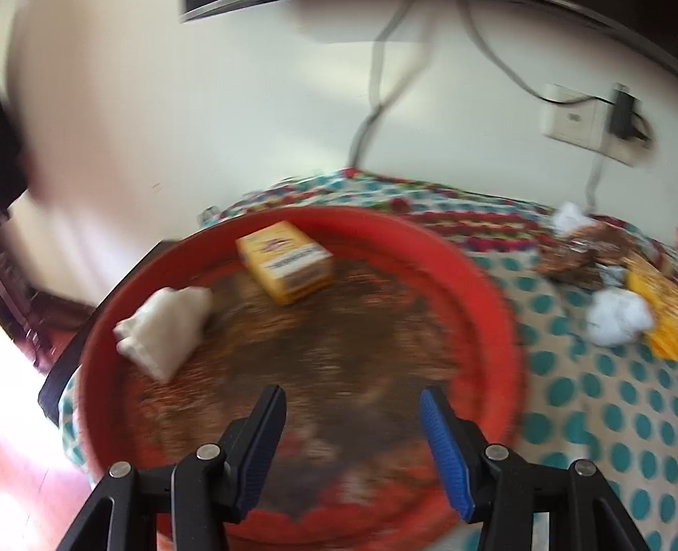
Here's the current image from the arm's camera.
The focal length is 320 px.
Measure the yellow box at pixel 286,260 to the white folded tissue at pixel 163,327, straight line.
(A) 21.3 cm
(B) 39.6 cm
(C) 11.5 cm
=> (C)
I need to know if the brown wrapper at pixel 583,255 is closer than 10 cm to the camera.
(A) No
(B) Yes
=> (A)
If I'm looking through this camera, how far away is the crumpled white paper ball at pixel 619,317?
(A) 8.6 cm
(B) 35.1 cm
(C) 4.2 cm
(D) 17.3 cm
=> (D)
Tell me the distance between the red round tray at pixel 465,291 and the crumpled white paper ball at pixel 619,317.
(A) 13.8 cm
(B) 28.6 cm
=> (A)
